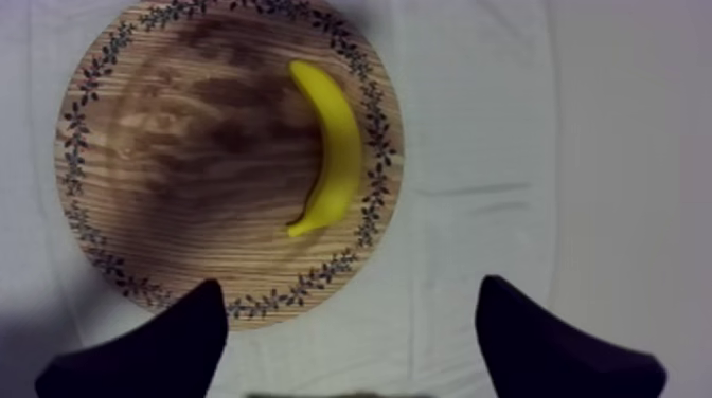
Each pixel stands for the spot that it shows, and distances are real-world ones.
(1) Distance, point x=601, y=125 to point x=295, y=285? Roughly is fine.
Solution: Somewhere around 38 cm.
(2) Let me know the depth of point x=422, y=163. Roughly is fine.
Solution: Its depth is about 39 cm.
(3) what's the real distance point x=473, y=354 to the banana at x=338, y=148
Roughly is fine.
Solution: Around 30 cm, point to point.
